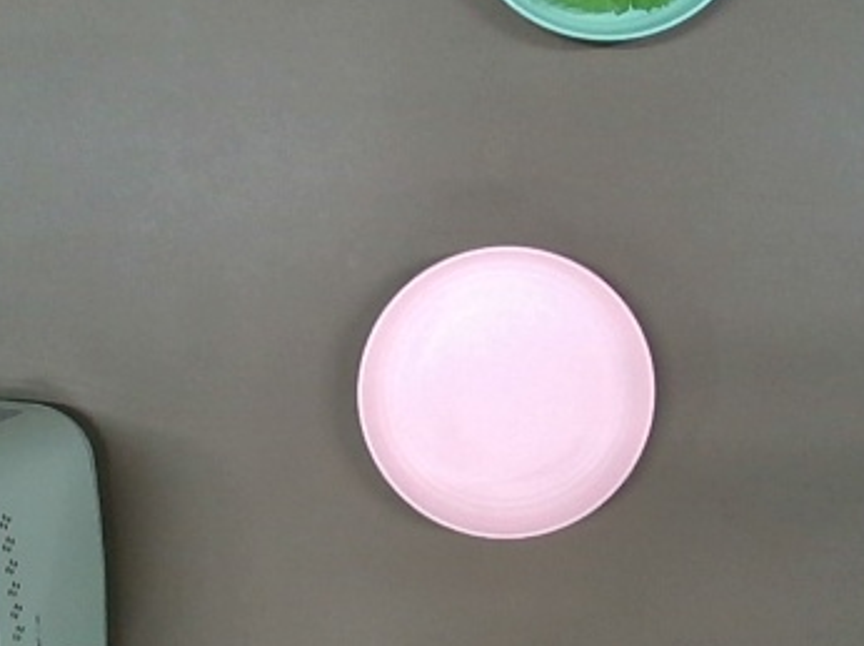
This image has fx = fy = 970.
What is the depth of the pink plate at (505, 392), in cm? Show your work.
Actual span ≈ 19.9 cm
Edges: (358, 394), (655, 394)
Apparent span = 655 − 358 = 297 px
Depth = focal length × actual span ÷ apparent span = 970 × 19.9 ÷ 297 = 65.0 cm
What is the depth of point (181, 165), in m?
0.657
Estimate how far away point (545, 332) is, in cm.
66.5
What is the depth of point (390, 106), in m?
0.651
